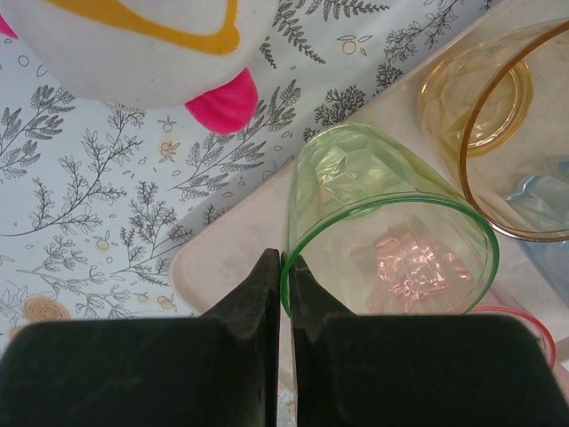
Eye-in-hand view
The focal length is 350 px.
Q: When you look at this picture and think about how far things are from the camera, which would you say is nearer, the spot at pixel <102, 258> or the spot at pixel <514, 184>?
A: spot at pixel <514, 184>
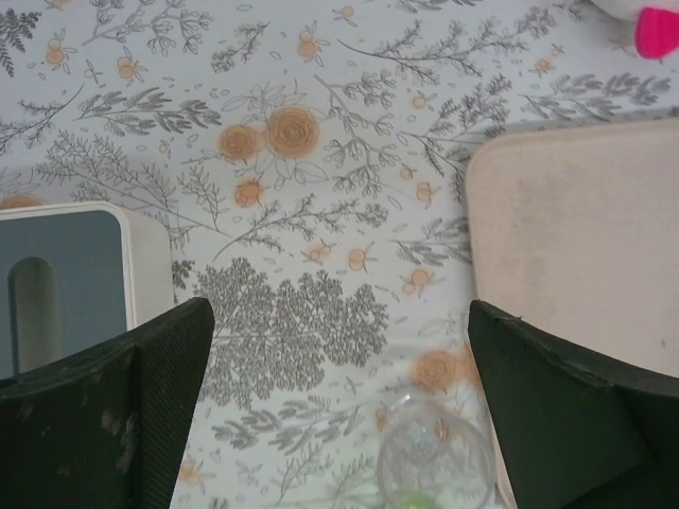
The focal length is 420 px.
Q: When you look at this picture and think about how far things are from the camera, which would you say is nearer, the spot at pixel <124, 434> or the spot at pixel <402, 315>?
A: spot at pixel <124, 434>
